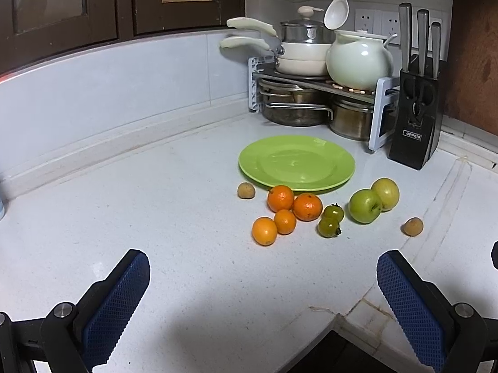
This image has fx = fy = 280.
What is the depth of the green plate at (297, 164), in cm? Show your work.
Real size: about 22.1 cm
Opposite edges: (237, 162), (354, 165)
Size in the image = sqrt((354 - 237)^2 + (165 - 162)^2) = 117 px
Depth = focal length * real size / size in the image = 280 * 22.1 / 117 = 52.9 cm
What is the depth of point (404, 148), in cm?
53.2
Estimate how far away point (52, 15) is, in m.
0.406
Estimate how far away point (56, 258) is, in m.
0.305
